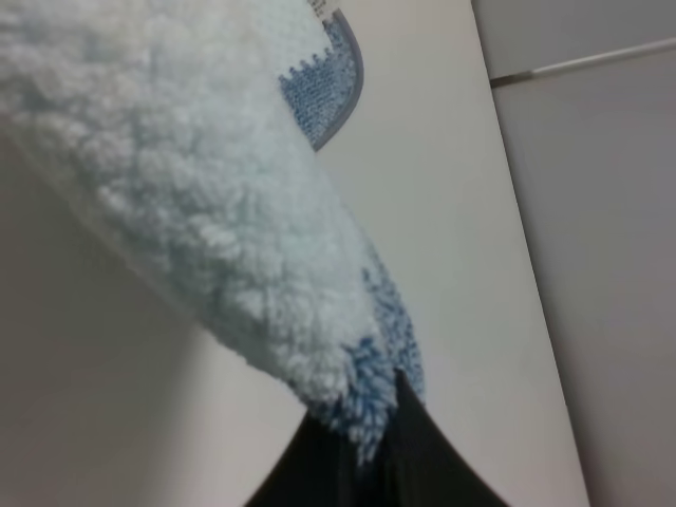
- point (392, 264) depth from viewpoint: 0.389 m.
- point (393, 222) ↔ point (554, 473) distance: 0.264 m.
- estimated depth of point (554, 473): 0.509 m.
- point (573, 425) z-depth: 0.525 m.
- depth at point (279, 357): 0.092 m.
